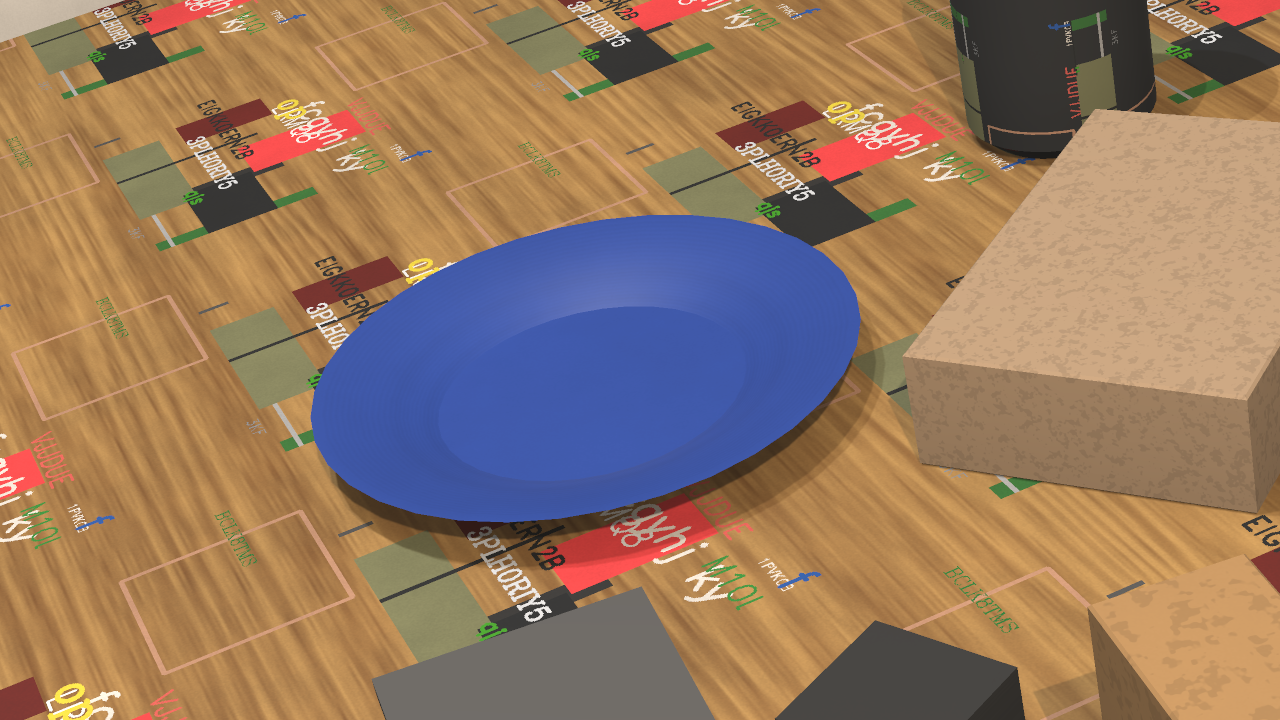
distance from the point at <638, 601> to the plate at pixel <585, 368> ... 5 in
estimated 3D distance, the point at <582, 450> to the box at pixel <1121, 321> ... 7 in
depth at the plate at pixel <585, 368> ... 34 in
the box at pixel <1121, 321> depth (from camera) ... 30 in
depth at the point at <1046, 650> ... 27 in
